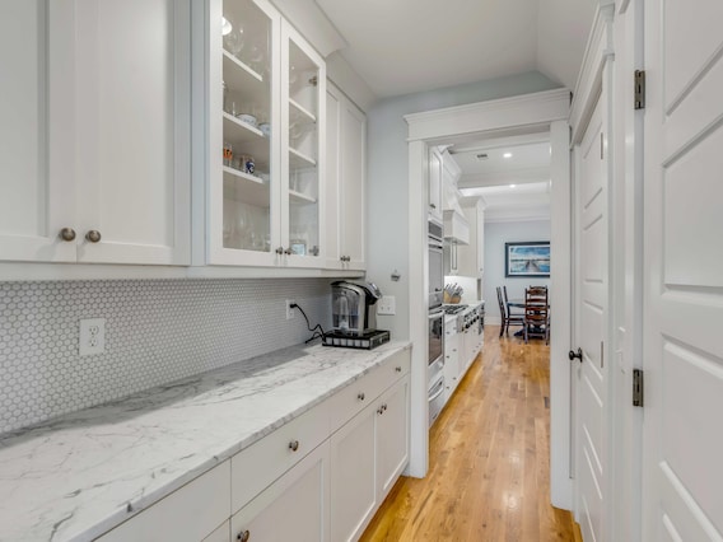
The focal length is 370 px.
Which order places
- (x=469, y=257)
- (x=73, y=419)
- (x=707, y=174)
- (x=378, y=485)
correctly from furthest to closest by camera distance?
1. (x=469, y=257)
2. (x=378, y=485)
3. (x=73, y=419)
4. (x=707, y=174)

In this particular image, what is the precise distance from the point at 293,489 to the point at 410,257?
1.56 meters

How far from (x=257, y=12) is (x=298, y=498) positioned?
181 cm

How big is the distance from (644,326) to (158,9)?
1.65 m

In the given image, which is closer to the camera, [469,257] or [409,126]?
[409,126]

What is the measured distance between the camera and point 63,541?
62cm

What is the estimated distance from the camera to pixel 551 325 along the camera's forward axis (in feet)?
6.97

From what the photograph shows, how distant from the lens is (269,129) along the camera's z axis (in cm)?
154

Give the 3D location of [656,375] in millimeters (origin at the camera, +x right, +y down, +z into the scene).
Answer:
(715, 254, 870)

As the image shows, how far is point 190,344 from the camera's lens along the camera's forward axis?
1550mm

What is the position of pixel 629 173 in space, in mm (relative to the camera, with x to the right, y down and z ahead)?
(749, -272, 1006)

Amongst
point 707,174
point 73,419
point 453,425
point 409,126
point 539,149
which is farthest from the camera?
point 539,149

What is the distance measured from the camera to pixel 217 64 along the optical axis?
1.26m

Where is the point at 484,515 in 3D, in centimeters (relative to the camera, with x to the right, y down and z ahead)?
(69, 137, 205)

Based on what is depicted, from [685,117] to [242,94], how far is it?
138 centimetres

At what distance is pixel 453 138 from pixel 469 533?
2.29 meters

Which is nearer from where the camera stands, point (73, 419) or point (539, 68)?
point (73, 419)

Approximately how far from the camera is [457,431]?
315 cm

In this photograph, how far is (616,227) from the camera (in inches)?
45.5

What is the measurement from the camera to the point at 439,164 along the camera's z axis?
3.29 metres

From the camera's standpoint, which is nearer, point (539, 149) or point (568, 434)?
point (568, 434)

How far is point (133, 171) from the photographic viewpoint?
1.07 m

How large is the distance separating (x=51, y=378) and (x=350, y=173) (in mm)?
1751
